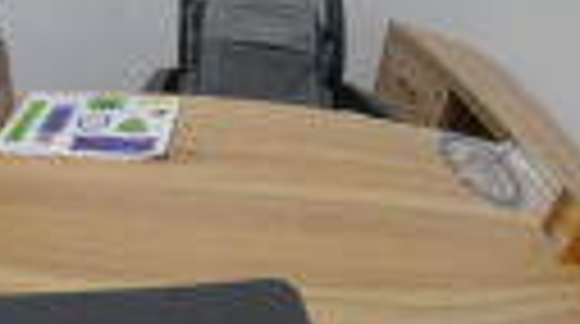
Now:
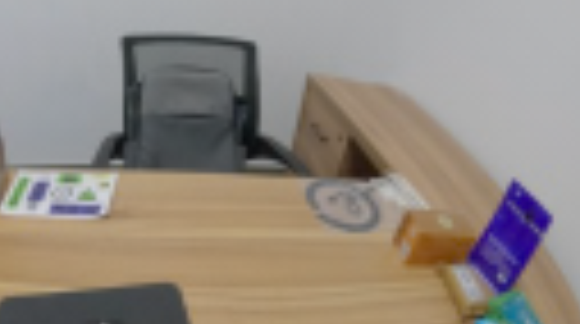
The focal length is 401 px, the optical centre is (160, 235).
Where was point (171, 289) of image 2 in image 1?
[286, 292]
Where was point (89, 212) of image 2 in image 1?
[134, 149]
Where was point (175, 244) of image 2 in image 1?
[281, 206]
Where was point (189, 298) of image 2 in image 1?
[314, 310]
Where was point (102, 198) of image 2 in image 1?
[157, 130]
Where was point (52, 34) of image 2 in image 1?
out of view
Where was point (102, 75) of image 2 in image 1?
[149, 13]
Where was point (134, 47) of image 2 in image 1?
out of view
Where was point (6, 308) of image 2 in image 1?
out of view
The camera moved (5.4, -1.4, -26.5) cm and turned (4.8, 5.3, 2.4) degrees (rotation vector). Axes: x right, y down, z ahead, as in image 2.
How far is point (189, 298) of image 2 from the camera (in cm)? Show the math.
Match in image 1: (314, 310)
Lens distortion: too large to triangulate
Estimated depth ≈ 54.7 cm
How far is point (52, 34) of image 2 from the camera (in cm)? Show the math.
Match in image 1: out of view, so can't triangulate
Estimated depth ≈ 158.8 cm
